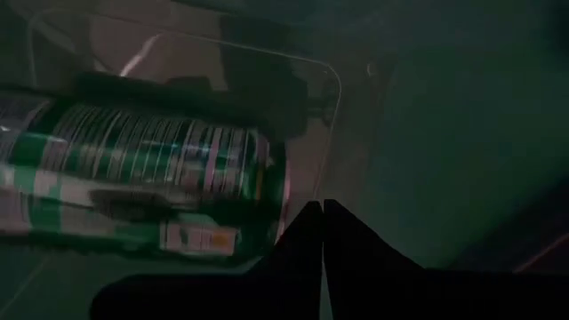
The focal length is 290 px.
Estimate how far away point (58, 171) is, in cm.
11.1
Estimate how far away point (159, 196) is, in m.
0.118
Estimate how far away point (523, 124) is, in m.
0.168
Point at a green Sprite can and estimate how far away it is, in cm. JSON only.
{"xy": [127, 180], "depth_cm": 11.5}
